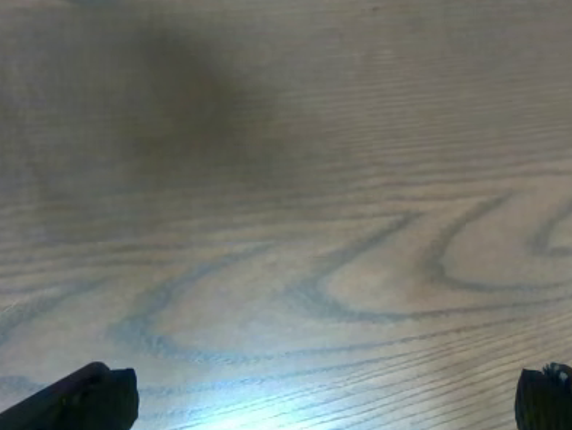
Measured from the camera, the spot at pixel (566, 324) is 35.2 cm away.
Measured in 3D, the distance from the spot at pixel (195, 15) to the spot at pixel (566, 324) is 36.3 cm.
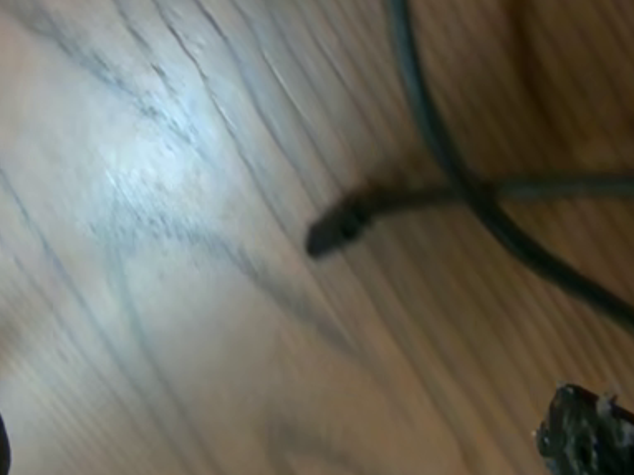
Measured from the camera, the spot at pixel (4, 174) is 18.1 cm away.
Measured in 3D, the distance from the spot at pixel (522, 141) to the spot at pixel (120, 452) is 19.3 cm.
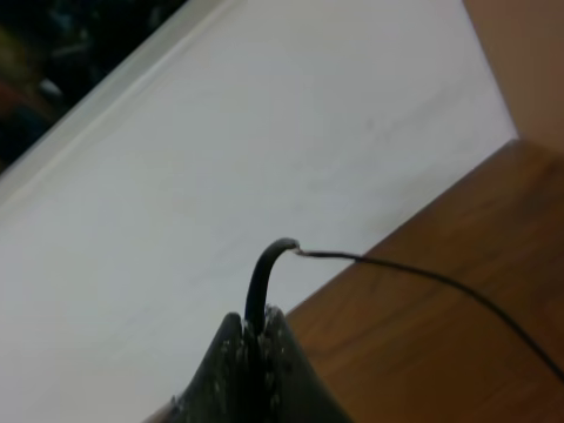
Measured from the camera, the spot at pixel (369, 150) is 46.7 cm away.
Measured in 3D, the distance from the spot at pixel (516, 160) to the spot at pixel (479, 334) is 23.1 cm.
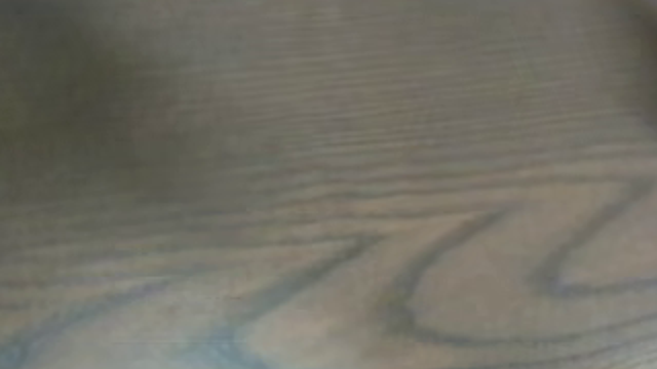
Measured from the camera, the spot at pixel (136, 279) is 30.4 cm away.
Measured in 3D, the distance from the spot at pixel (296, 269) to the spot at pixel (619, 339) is 20.0 cm.
